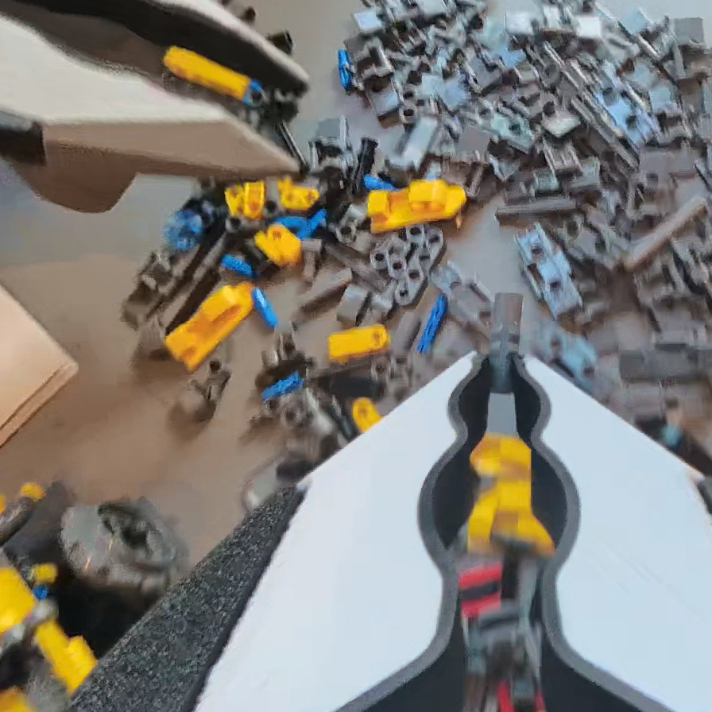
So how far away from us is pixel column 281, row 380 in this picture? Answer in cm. Approximately 25.9 cm.
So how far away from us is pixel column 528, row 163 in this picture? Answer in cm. Approximately 25.2 cm.
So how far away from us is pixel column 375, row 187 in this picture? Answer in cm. Approximately 26.6 cm.
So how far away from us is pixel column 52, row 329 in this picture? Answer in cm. Approximately 29.8 cm.
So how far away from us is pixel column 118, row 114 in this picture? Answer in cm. Approximately 18.8 cm.
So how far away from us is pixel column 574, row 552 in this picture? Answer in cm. Approximately 7.8 cm.
